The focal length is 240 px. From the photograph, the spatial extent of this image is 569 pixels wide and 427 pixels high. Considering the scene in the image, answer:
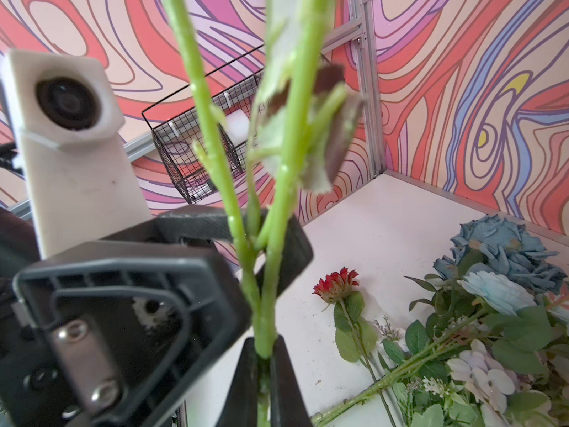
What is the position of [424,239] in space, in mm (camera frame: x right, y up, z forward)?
(298, -53, 541)

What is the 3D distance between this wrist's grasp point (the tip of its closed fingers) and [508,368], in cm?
31.7

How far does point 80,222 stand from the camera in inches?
3.64

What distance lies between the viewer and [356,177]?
0.796 metres

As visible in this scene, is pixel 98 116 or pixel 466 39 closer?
pixel 98 116

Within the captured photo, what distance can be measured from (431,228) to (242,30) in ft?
1.868

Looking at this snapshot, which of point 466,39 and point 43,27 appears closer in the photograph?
point 43,27

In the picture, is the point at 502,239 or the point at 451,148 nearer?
the point at 502,239

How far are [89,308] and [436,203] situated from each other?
2.247 ft

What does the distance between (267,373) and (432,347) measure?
33.9 centimetres

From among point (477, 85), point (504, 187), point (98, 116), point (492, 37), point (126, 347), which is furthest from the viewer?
point (504, 187)

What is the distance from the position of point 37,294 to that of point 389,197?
710mm

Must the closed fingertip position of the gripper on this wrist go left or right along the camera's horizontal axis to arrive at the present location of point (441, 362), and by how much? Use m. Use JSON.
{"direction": "right", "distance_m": 0.202}

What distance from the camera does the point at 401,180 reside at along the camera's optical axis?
73.1cm

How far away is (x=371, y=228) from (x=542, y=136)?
1.050 feet

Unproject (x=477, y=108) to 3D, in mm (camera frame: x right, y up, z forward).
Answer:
(376, 192, 502)

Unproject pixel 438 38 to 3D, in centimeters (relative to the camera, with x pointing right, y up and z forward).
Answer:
(30.1, 32.4, 49.8)

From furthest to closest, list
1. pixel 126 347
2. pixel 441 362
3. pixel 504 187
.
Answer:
pixel 504 187, pixel 441 362, pixel 126 347

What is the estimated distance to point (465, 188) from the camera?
1.973 ft

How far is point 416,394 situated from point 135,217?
0.376 metres

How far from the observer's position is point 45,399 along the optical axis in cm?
8.1

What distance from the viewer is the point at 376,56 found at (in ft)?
2.058

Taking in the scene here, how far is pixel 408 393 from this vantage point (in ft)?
1.044

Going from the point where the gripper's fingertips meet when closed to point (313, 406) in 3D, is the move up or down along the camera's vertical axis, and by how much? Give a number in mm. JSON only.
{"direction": "down", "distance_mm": 231}

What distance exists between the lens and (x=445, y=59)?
20.02 inches

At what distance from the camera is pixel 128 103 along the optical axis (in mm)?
449

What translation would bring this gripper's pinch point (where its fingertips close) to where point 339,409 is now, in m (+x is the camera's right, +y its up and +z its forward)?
(0.088, -0.217, 0.262)
